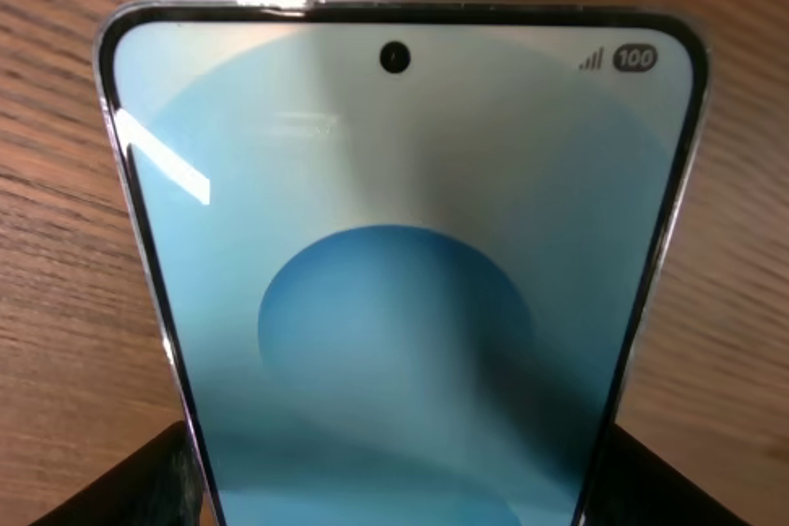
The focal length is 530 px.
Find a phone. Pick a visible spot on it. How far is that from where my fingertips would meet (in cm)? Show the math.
Where the fingertips would meet: at (396, 451), depth ≈ 9.5 cm
Phone: at (406, 159), depth ≈ 6.8 cm
Ahead = object depth − fingertip depth = 6.8 − 9.5 = -2.7 cm
Right of the fingertips ≈ 0.2 cm
Down from the fingertips ≈ -4.7 cm
Straight-line distance = √(ahead² + right² + down²) = √((-2.7)² + 0.2² + (-4.7)²) = 5.4 cm
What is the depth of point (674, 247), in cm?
9.6
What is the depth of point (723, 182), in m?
0.090
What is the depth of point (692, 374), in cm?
11.3
